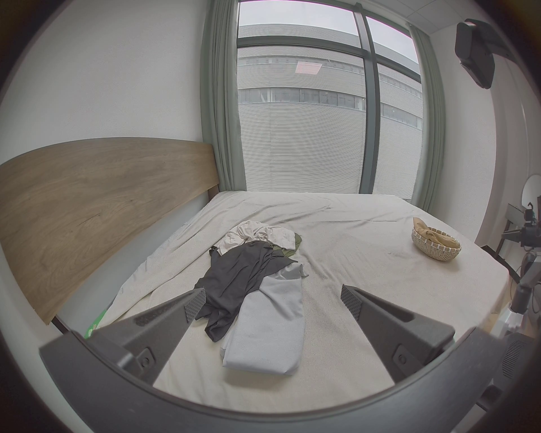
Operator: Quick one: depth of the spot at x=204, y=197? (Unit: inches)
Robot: approx. 47.1 in
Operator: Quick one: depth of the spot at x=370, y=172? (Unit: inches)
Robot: approx. 52.9 in
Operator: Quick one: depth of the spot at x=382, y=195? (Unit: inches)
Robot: approx. 53.0 in
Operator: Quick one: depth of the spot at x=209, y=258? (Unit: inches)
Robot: approx. 20.4 in
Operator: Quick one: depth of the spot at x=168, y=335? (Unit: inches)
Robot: approx. 1.9 in
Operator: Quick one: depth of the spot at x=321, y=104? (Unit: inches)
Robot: approx. 46.9 in
